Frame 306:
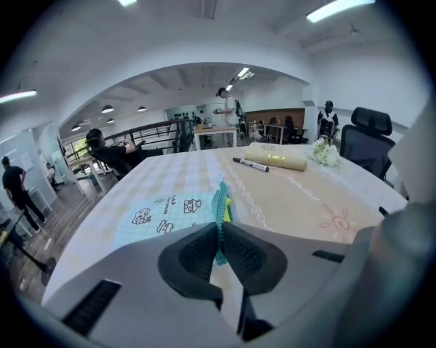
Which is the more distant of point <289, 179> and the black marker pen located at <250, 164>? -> black marker pen located at <250, 164>
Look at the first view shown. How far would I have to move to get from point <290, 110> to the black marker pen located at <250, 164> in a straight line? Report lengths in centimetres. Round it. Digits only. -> 423
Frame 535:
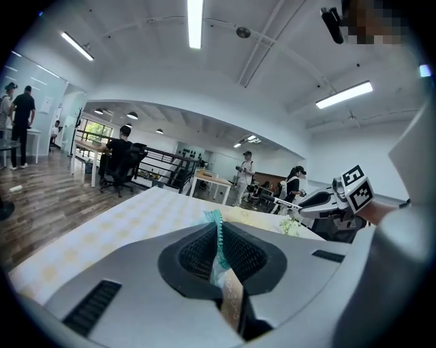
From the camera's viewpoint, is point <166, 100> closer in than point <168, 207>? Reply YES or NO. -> NO
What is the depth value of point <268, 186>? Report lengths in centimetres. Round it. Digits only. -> 436
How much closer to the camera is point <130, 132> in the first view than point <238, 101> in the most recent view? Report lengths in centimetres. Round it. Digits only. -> 53
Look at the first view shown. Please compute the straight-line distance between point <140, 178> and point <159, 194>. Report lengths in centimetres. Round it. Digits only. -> 14
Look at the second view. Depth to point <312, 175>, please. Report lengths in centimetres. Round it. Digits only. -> 264
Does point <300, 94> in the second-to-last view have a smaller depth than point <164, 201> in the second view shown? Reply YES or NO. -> NO
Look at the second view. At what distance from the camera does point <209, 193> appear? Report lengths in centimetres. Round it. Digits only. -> 356
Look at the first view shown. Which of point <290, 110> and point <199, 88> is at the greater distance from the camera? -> point <199, 88>
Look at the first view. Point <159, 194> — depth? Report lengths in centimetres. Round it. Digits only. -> 24
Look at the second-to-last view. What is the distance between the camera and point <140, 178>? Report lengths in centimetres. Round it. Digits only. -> 31
